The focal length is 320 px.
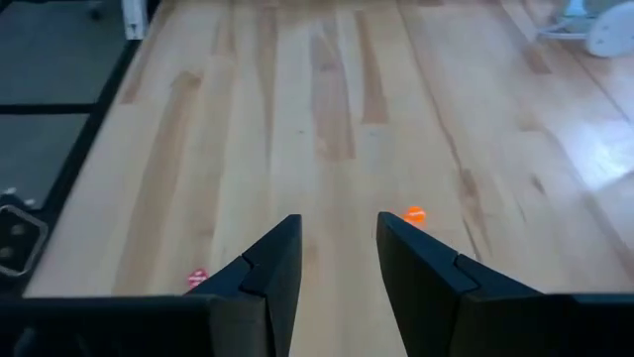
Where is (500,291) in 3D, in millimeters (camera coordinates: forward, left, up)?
(60, -35, -21)

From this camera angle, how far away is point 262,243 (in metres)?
0.08

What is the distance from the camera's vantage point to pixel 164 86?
1.282ft

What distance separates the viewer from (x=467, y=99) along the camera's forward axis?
0.38 meters

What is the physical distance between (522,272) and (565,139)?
0.18 m

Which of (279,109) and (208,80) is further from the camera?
(208,80)

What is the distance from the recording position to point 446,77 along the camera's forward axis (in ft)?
1.32

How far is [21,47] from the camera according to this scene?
43.8 cm

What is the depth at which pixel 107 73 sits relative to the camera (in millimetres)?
405

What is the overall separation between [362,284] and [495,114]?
0.834 feet

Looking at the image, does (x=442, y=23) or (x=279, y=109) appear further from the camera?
(x=442, y=23)

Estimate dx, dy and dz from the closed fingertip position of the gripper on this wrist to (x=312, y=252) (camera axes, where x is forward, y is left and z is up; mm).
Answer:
(161, 12, -43)

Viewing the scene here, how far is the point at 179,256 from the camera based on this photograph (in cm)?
26.8

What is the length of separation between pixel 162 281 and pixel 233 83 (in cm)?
24.1

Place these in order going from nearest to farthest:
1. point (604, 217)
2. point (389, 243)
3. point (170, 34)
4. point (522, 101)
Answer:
point (389, 243) → point (604, 217) → point (522, 101) → point (170, 34)

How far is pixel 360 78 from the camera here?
15.76 inches

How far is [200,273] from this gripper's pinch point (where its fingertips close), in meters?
0.19

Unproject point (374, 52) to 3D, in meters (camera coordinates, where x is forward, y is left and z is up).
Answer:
(0.432, -0.081, 0.169)

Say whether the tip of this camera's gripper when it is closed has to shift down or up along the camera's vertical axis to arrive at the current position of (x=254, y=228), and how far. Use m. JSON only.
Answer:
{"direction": "down", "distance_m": 0.025}

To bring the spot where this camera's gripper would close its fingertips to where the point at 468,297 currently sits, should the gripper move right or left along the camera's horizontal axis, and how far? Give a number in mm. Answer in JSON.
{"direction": "right", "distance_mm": 18}

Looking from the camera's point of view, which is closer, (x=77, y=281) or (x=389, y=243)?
(x=389, y=243)

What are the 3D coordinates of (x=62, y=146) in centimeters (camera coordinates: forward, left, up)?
(33.5, 26.2, 3.3)

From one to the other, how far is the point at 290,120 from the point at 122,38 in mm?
292

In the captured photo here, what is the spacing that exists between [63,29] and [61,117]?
0.20 meters

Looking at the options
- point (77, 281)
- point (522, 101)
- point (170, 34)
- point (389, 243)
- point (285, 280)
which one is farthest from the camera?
point (170, 34)

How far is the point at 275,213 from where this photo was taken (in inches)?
11.47

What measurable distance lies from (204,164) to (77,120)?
0.542 ft
